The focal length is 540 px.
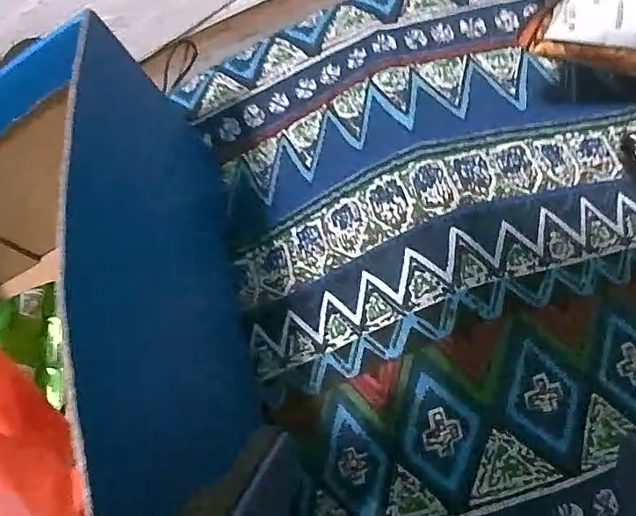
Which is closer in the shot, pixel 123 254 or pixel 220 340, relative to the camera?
pixel 123 254

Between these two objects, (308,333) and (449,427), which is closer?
(449,427)

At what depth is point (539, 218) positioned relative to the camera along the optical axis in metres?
0.184

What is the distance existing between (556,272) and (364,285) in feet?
0.230

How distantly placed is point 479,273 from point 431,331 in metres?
0.026

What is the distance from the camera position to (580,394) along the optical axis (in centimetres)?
15.6

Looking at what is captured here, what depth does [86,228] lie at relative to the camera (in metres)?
0.130

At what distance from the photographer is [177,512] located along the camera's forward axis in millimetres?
119

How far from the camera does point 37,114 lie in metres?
0.192

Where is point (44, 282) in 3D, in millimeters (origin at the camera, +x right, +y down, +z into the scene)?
(-155, 11, 274)

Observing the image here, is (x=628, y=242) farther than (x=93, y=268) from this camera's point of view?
Yes

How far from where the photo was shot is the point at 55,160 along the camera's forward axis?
0.219m

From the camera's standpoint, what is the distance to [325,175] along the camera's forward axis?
22.2 cm

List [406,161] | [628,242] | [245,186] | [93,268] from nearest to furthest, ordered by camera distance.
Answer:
[93,268] → [628,242] → [406,161] → [245,186]

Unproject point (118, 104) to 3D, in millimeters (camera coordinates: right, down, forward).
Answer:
(-69, -50, 167)

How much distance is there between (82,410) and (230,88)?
0.192 m

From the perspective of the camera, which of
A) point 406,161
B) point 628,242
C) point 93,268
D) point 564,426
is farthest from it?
point 406,161

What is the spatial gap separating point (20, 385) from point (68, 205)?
5.2 cm

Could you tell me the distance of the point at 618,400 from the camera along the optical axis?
153 millimetres

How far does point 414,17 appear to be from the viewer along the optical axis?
23.2 cm

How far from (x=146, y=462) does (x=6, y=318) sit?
0.530 feet

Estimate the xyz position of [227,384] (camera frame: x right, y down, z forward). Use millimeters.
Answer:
(-33, 43, 182)

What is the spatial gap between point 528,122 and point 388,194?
66mm
